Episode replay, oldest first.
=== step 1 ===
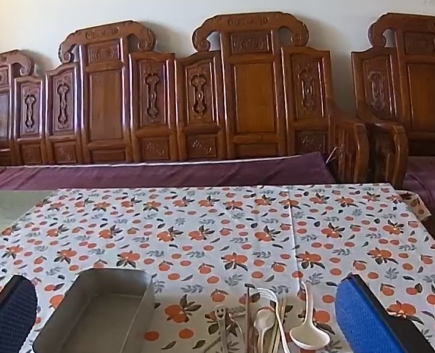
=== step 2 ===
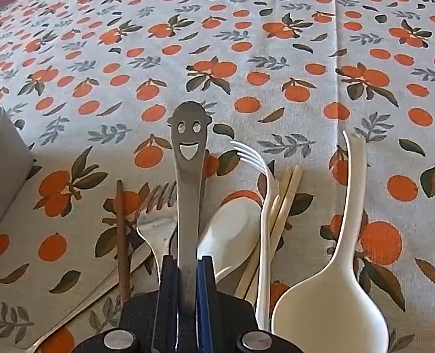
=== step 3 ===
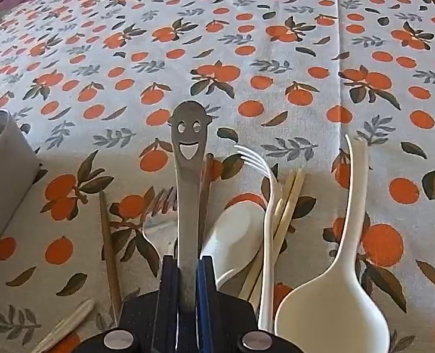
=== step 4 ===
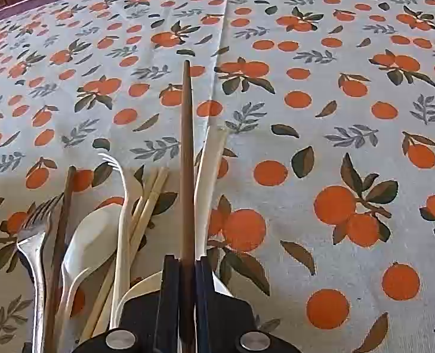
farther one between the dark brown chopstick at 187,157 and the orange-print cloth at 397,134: the orange-print cloth
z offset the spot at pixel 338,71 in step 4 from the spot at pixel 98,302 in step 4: 113 mm
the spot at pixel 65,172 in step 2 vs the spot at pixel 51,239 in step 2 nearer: the spot at pixel 51,239 in step 2
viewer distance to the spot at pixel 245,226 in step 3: 196 mm
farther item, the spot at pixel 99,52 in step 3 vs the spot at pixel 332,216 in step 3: the spot at pixel 99,52 in step 3
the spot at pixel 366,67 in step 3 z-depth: 307 mm
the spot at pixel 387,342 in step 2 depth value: 139 mm
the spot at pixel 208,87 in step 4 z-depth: 301 mm
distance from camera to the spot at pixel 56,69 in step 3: 404 mm
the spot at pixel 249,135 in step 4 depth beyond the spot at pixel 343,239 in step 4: 65 mm
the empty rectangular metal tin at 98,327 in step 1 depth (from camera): 495 mm
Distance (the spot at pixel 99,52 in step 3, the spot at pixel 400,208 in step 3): 367 mm
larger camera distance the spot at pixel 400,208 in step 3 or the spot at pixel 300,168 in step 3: the spot at pixel 300,168 in step 3
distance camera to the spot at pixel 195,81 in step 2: 317 mm
